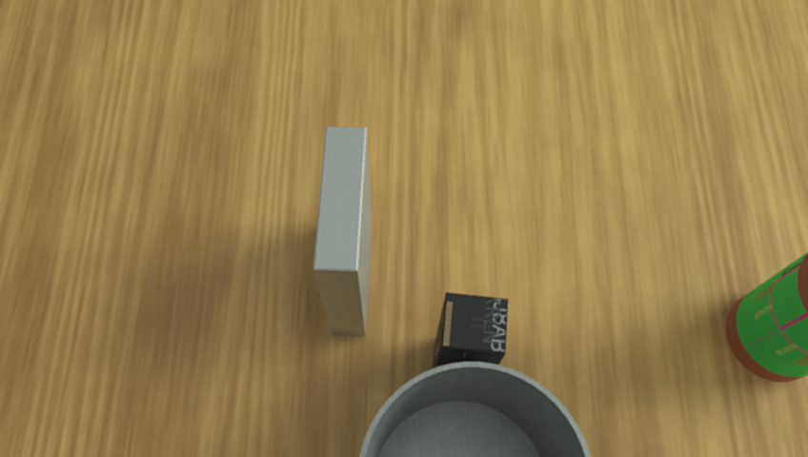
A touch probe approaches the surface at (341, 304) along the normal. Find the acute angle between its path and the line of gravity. approximately 90 degrees
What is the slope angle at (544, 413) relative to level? approximately 89 degrees
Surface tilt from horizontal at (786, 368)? approximately 90 degrees
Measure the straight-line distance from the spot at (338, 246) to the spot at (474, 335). approximately 76 millimeters
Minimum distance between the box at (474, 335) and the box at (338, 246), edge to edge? approximately 41 millimeters
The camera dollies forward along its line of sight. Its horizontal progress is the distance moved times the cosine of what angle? approximately 67 degrees
